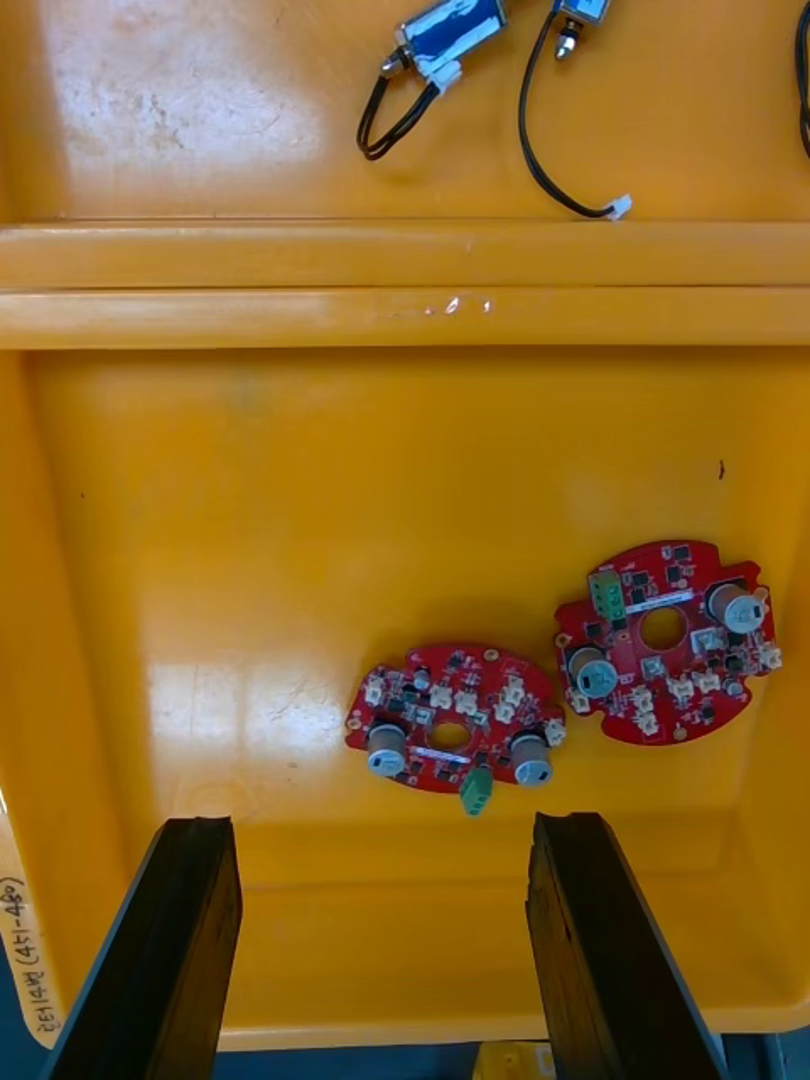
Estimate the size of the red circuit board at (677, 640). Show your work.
True size ≈ 9.1 cm
Edge pixels: (559, 664), (771, 622)
Apparent size = √((771 − 559)² + (664 − 622)²) = 216 px
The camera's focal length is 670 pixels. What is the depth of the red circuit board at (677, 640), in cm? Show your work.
Depth = focal length × true size ÷ apparent size = 670 × 9.1 ÷ 216 = 28.2 cm
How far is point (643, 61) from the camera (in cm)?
21.0
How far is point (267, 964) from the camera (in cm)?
30.2
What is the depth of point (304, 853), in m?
0.33
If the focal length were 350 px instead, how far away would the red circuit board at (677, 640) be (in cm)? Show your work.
Depth = focal length × true size ÷ apparent size = 350 × 9.1 ÷ 216 = 14.7 cm
